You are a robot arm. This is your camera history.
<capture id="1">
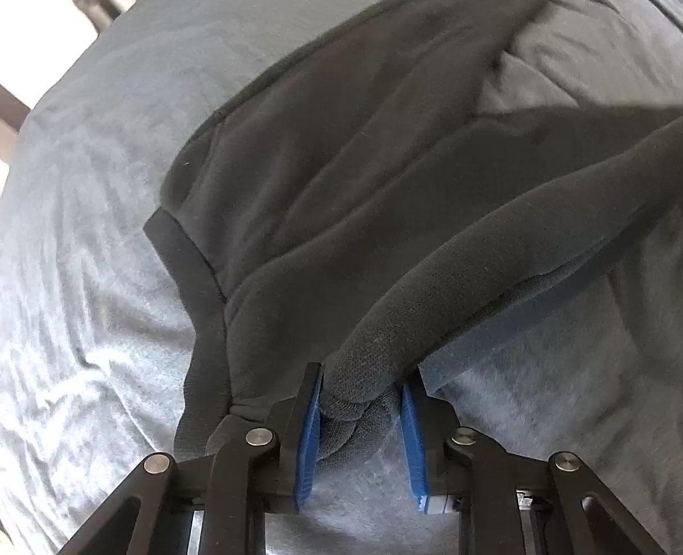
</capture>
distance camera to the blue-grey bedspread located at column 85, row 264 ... 31.4 cm
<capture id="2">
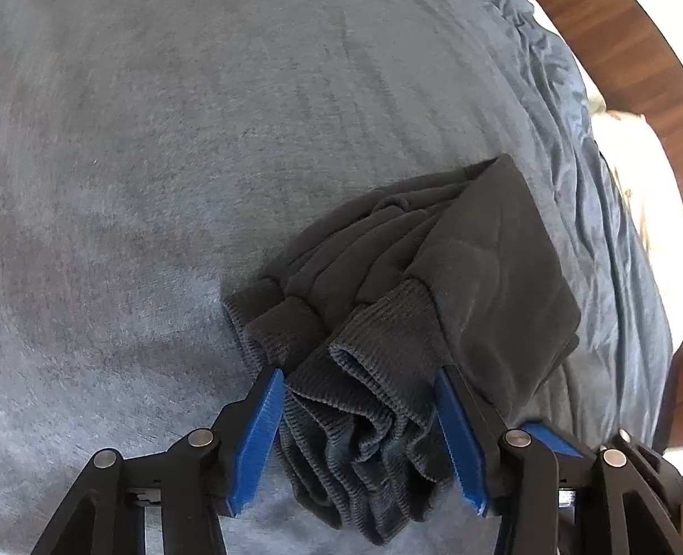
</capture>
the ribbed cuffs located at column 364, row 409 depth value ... 11.4 cm
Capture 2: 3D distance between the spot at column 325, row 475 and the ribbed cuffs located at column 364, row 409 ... 3.7 cm
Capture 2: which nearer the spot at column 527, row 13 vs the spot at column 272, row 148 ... The spot at column 272, row 148
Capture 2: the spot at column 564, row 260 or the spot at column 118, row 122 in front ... The spot at column 118, row 122
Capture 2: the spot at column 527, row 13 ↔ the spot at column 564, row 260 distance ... 69.4 cm
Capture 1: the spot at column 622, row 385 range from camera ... 13.6 cm
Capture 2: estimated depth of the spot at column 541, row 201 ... 35.4 cm
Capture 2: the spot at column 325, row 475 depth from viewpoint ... 12.3 cm
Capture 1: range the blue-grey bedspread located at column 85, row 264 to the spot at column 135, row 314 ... 13.2 cm
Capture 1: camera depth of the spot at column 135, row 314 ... 26.2 cm
